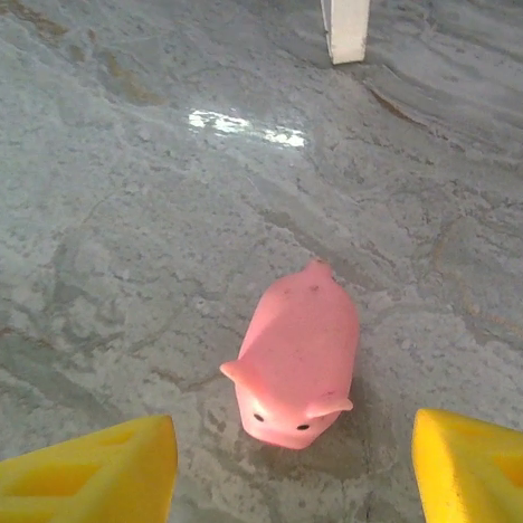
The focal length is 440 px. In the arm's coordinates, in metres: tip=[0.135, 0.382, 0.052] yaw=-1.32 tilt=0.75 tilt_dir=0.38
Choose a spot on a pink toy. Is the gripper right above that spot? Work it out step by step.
Pink toy: at (298, 358)
Going straight down, the gripper lands at: (300, 430)
Offset right in the image ≈ 0.000 m
Offset up in the image ≈ 0.017 m
Image right, in the arm's axes = (cos(yaw), sin(yaw)) = (cos(-1.32), sin(-1.32)) = (0.248, -0.969)
Image up, in the arm's axes = (-sin(yaw), cos(yaw)) = (0.969, 0.248)
Move = offset right × image right + offset up × image up = 0.000 × (0.248, -0.969) + 0.017 × (0.969, 0.248) = (0.016, 0.004) m
Target = tip + move = (0.135, 0.382) + (0.016, 0.004) = (0.151, 0.386) m
Length of the move = √(0.016² + 0.004²) = 0.016 m
Lined up (within 0.02 m)? 0.016 < 0.02, so yes
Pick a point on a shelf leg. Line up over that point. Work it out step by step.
Shelf leg: at (346, 28)
Going straight down, the gripper lands at: (300, 430)
Offset right in the image ≈ 0.018 m
Offset up in the image ≈ 0.121 m
Image right, in the arm's axes = (cos(yaw), sin(yaw)) = (cos(-1.32), sin(-1.32)) = (0.248, -0.969)
Image up, in the arm's axes = (-sin(yaw), cos(yaw)) = (0.969, 0.248)
Move = offset right × image right + offset up × image up = 0.018 × (0.248, -0.969) + 0.121 × (0.969, 0.248) = (0.122, 0.013) m
Target = tip + move = (0.135, 0.382) + (0.122, 0.013) = (0.257, 0.395) m
Length of the move = √(0.122² + 0.013²) = 0.123 m
Lined up before the move (within 0.02 m)? 0.123 ≥ 0.02, so no
